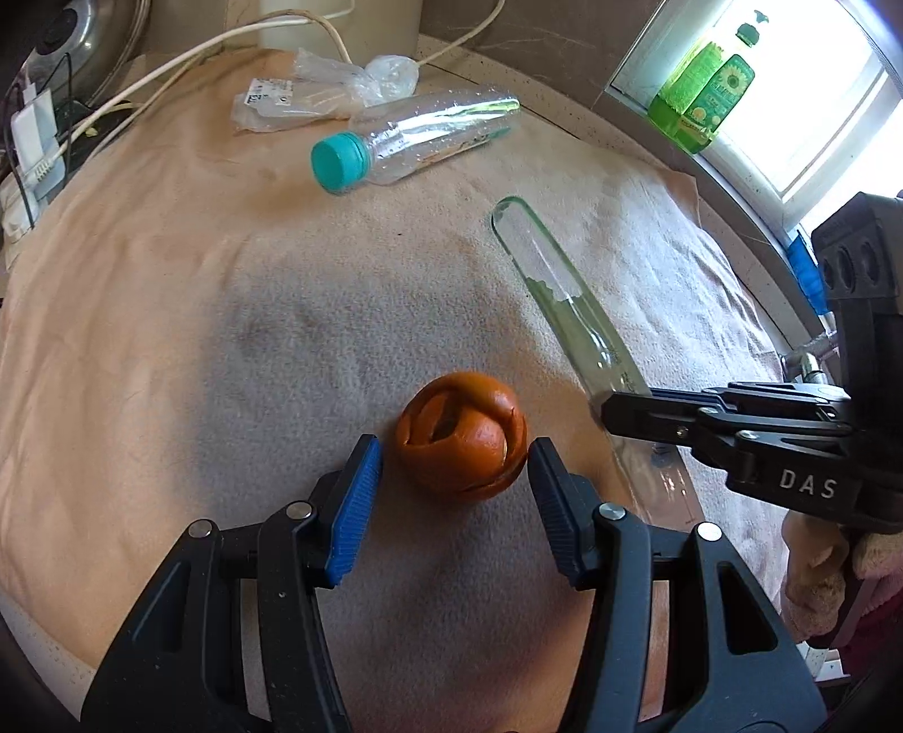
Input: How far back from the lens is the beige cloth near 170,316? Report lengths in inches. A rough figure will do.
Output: Roughly 5 in from the viewpoint.
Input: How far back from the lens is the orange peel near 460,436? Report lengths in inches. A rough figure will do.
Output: Roughly 4 in from the viewpoint.
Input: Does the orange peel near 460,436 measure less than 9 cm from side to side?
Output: yes
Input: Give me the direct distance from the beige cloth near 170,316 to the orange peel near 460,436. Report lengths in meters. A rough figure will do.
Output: roughly 0.14 m
